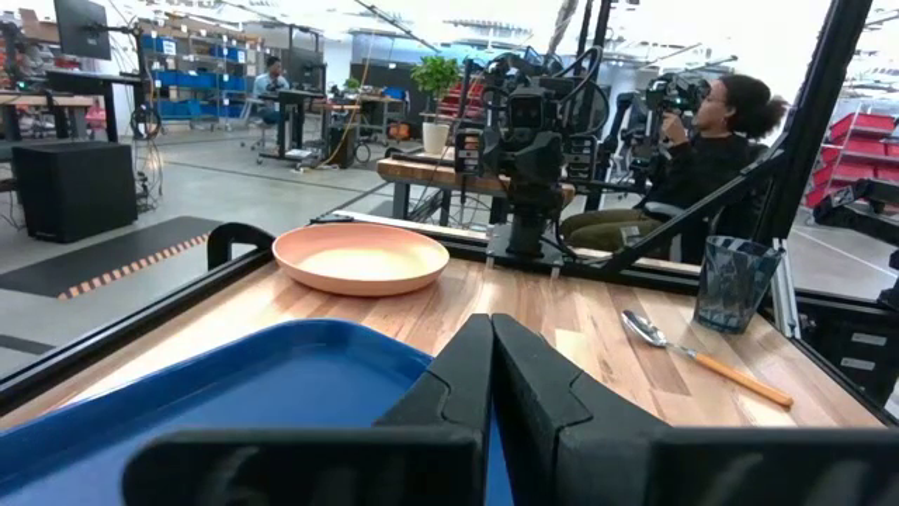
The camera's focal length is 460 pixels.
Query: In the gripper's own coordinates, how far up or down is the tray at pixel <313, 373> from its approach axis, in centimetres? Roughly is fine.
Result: The gripper should go 19 cm down.
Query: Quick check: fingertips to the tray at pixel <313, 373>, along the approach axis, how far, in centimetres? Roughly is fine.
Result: Still 26 cm.
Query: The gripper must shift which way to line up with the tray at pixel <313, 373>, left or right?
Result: Left, judging by the image.
